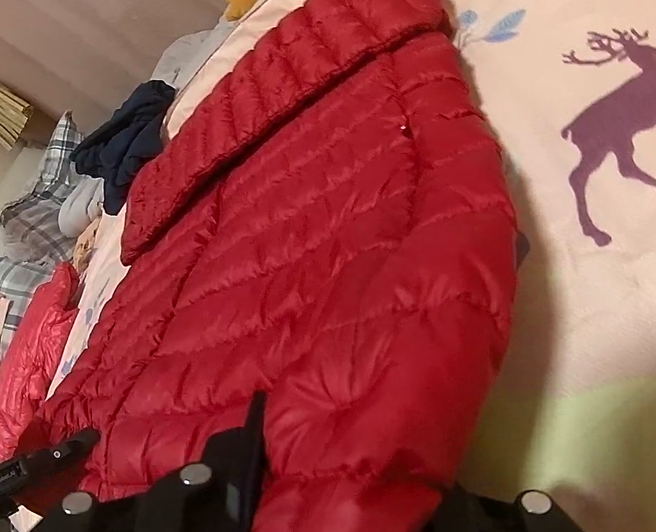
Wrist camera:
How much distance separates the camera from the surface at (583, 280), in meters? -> 0.108 meters from the camera.
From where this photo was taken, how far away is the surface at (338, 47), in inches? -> Looks like 9.3 inches.
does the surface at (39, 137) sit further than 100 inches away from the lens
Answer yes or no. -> No
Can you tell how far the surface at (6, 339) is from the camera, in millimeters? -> Looks like 699 millimeters.
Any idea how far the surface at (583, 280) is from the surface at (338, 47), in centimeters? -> Estimated: 21.1 centimeters.
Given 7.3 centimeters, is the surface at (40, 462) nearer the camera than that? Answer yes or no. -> No
